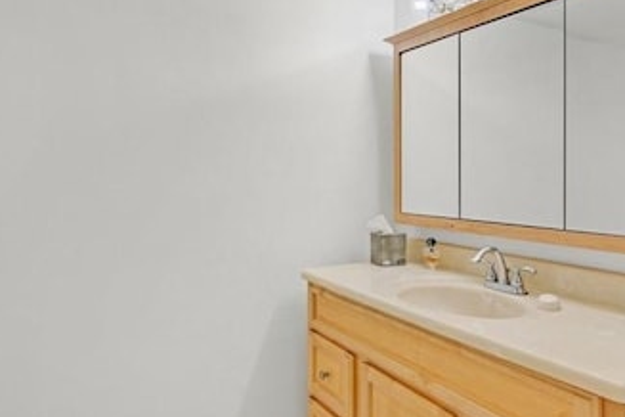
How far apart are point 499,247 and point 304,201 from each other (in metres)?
0.82

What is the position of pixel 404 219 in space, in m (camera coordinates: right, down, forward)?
(0.41, 0.04, 2.28)

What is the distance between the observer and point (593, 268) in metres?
1.61

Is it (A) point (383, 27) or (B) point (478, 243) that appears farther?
(A) point (383, 27)

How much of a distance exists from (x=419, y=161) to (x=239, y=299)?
3.13 feet

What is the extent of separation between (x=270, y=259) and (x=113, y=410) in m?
0.79

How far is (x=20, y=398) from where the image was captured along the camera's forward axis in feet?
5.83

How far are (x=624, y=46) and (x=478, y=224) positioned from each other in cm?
75

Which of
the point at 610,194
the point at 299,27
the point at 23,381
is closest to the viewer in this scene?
the point at 610,194

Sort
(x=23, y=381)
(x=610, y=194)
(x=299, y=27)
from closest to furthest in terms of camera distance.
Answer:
(x=610, y=194) < (x=23, y=381) < (x=299, y=27)

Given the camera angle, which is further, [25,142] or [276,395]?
[276,395]

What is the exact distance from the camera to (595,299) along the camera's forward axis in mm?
1573

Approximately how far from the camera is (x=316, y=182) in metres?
2.29

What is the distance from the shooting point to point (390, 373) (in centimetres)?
163

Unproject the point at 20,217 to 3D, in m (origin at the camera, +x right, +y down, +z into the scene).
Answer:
(-0.96, 0.02, 1.74)

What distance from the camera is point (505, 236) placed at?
1809mm

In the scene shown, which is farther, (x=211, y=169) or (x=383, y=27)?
(x=383, y=27)

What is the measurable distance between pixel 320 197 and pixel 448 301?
2.37 ft

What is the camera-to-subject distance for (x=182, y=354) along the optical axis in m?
2.04

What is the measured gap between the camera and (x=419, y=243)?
231 centimetres

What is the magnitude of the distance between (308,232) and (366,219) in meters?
0.31

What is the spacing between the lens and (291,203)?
224 cm

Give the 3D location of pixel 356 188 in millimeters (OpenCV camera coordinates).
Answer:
(208, -100, 2401)
